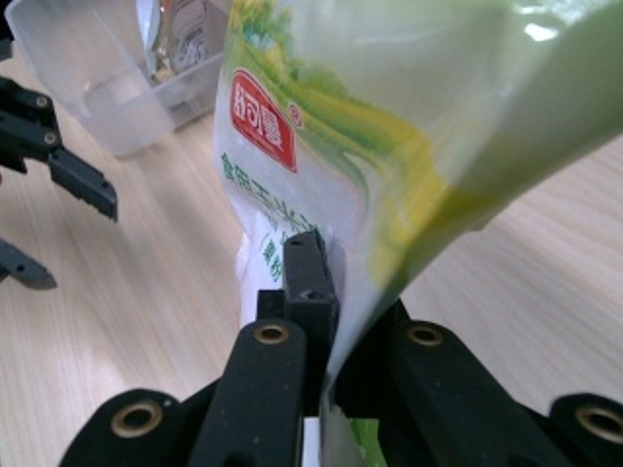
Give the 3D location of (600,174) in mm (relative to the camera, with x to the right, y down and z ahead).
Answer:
(185, -38, 285)

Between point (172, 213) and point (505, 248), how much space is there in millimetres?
225

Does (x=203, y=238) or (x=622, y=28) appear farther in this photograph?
(x=203, y=238)

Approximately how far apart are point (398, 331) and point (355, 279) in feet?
0.038

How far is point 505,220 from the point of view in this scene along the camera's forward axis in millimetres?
273

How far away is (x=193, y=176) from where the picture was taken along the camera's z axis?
32.7 cm

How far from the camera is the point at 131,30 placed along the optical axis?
397mm

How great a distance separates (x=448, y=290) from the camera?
0.251 m

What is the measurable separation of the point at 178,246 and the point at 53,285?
0.356ft

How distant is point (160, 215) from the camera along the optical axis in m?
0.308

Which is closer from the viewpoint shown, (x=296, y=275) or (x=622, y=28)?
(x=622, y=28)

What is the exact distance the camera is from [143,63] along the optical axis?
0.420 meters

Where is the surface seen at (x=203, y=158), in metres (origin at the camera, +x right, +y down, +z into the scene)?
(-0.087, -0.061, 0.336)

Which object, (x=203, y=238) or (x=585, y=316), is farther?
(x=203, y=238)

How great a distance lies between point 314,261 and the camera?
0.300 ft

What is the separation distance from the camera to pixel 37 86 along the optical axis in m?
0.424

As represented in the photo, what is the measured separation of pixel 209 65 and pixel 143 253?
0.507 feet

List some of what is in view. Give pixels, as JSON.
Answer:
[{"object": "pouch", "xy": [374, 125]}]
